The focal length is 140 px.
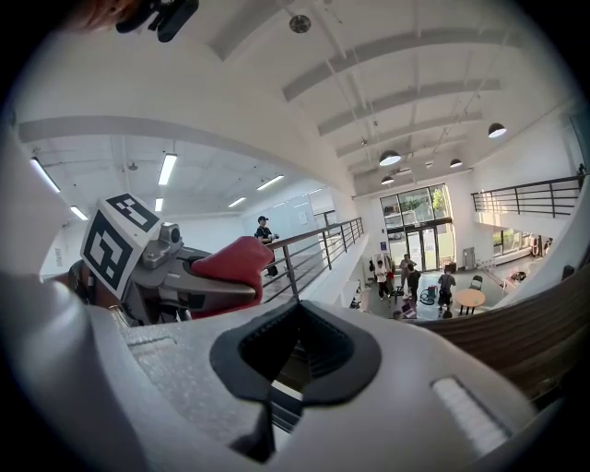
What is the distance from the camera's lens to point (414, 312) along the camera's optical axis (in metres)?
2.87

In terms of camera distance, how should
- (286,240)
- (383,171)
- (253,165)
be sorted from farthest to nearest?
(383,171)
(253,165)
(286,240)

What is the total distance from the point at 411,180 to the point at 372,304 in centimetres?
572.5

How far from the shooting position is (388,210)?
20.364ft

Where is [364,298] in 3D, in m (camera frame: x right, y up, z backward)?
(2.679, -2.716, -5.147)

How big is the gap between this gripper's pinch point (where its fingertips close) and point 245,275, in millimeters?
77

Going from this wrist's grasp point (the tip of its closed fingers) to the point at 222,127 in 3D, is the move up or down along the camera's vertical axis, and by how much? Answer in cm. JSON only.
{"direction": "up", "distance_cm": 107.0}

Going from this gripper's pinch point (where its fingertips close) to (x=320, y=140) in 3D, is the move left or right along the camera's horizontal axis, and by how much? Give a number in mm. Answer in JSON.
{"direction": "right", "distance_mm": 551}

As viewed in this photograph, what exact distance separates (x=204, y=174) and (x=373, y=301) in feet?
25.35

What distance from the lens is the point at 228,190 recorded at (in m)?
5.59

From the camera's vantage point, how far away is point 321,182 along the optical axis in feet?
10.58

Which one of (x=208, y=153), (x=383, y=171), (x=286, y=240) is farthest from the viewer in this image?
(x=383, y=171)

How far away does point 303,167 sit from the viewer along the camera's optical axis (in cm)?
227.9

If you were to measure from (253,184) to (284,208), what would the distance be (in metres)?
1.78

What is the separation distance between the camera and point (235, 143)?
4.014ft

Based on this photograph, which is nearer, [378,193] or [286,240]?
[286,240]

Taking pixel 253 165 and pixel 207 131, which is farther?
pixel 253 165

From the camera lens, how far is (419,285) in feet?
15.76

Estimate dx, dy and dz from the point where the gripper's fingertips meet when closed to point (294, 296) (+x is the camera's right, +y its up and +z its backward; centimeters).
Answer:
(-6.1, -77.4, -160.2)

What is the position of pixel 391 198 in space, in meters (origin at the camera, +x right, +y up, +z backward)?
(4.532, 1.688, -6.077)

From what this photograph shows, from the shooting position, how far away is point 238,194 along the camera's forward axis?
630.3cm

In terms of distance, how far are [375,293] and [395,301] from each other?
5.529 ft

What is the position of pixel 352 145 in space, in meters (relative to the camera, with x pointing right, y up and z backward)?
(1.787, 2.969, -4.100)

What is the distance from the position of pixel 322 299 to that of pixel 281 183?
475.9 cm

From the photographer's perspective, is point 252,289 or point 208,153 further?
point 208,153

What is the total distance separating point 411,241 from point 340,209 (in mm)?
4458

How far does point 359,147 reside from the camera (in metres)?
4.03
